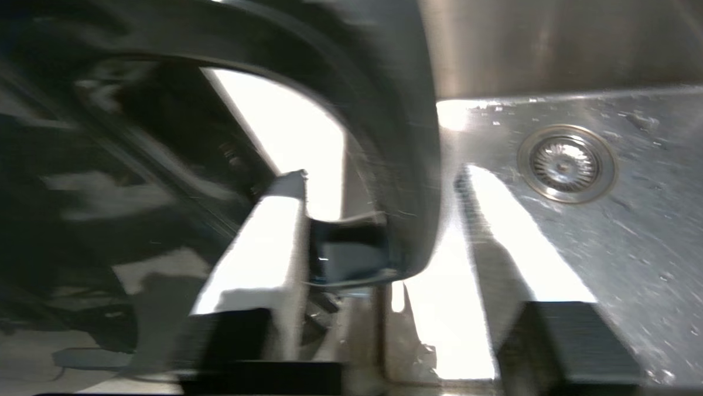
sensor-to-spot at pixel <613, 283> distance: 16.6 inches.
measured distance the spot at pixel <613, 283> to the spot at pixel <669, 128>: 9.0 inches.
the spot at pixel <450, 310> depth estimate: 16.2 inches.
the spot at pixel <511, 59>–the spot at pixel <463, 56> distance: 2.4 inches.
